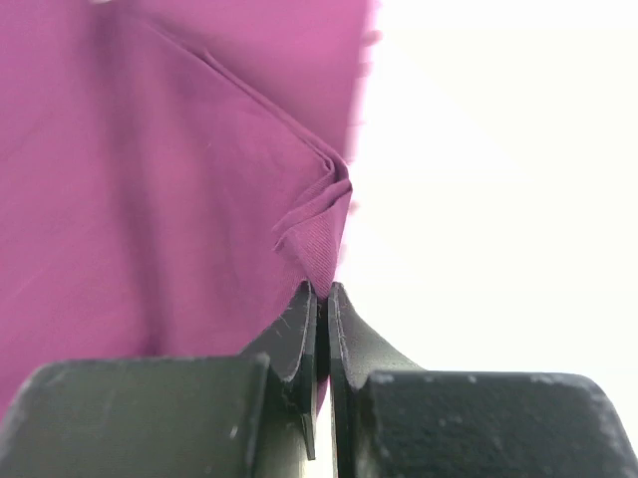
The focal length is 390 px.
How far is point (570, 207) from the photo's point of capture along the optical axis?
0.302 metres

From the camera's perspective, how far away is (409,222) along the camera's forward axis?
0.950 feet

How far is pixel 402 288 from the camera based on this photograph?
295 mm

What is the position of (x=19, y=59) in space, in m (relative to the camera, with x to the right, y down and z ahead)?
(-0.170, -0.103, 0.214)

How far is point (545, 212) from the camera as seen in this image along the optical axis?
30.0 cm

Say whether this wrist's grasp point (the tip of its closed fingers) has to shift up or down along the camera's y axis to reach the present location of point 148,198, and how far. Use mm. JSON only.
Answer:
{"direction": "up", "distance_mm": 44}

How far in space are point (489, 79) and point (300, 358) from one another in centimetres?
28.0

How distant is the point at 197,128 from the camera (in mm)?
213

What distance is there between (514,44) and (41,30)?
304 millimetres

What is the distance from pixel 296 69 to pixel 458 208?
154 mm

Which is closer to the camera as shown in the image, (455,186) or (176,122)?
(176,122)

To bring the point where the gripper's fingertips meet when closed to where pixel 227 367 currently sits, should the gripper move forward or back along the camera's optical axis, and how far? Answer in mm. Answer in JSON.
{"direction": "back", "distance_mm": 116}

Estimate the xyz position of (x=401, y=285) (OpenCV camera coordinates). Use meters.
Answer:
(0.056, 0.030, 0.294)

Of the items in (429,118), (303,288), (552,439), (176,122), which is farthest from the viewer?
(429,118)

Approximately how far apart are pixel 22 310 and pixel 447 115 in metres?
0.297

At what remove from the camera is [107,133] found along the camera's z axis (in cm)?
21.9

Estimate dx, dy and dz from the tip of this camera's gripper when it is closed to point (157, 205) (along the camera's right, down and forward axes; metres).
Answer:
(-0.093, -0.040, 0.067)

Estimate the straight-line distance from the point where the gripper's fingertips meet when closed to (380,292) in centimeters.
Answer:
15.1

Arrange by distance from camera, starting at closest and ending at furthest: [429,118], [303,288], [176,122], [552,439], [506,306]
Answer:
[552,439] < [303,288] < [176,122] < [429,118] < [506,306]

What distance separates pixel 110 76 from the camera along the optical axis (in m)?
0.217

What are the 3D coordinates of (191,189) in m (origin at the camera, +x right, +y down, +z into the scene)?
(-0.074, -0.031, 0.215)

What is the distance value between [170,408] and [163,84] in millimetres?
222

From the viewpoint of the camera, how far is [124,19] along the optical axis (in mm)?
213

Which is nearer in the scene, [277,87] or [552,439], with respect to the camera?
[552,439]

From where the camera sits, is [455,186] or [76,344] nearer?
[76,344]

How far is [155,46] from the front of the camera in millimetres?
212

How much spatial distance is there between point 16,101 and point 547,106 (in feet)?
1.138
